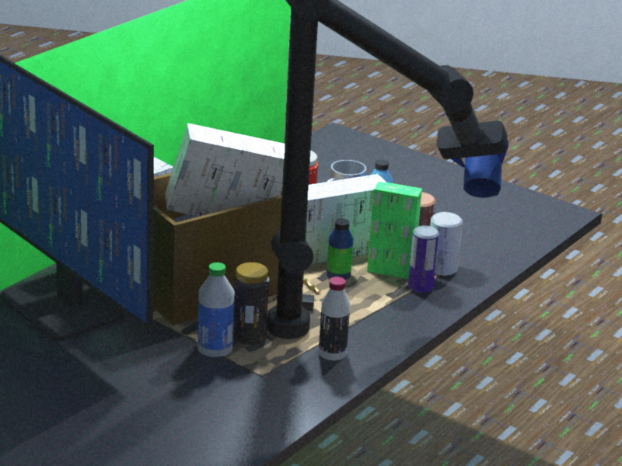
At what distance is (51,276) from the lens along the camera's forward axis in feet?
10.252

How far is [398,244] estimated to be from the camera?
317.7 centimetres

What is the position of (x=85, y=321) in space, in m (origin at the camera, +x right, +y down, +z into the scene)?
(-0.437, 0.172, 2.974)

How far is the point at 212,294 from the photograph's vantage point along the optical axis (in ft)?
9.335

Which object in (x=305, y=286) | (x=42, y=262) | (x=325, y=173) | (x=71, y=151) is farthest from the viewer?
(x=325, y=173)

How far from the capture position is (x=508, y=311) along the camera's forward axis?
4347 millimetres

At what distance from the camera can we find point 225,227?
2.969 metres

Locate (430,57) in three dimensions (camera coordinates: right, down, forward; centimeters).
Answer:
(46.7, -68.8, 600.3)

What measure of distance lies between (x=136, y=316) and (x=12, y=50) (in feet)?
10.906

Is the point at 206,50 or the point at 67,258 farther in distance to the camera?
the point at 206,50

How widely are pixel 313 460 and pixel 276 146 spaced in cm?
96.8

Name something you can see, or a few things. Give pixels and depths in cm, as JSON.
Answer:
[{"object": "can", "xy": [447, 242], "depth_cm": 318.5}]

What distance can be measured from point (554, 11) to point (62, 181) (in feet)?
11.016

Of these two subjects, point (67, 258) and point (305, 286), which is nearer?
point (67, 258)

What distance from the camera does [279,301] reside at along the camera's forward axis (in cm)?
296.1

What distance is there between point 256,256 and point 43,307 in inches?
16.98

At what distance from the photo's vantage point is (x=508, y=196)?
358.7cm

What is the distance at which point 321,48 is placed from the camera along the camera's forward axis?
6045mm
